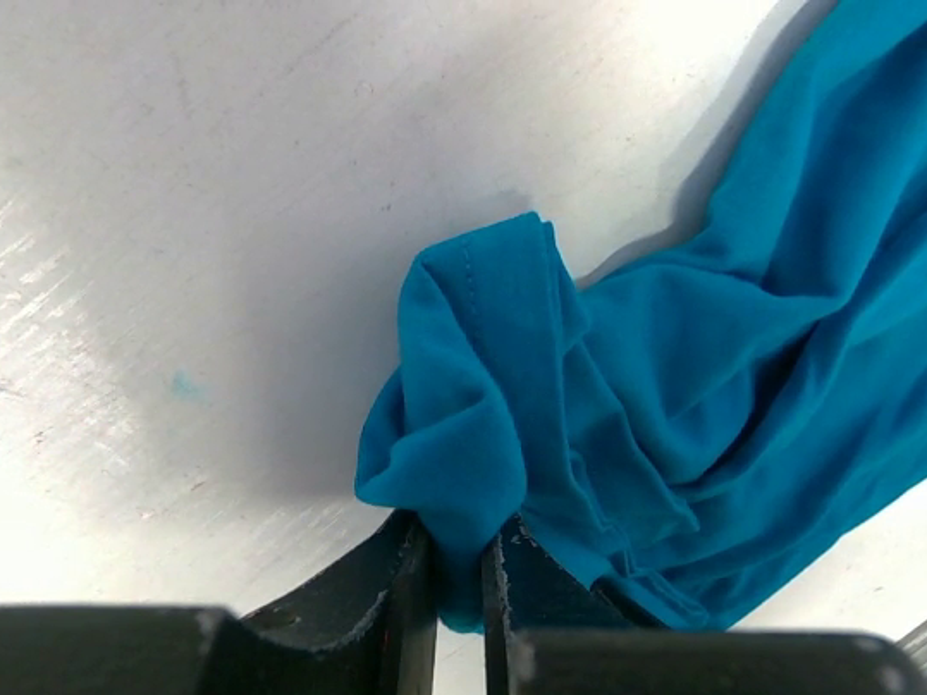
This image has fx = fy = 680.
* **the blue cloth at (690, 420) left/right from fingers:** 2.0 inches right
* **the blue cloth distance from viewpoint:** 6.1 inches
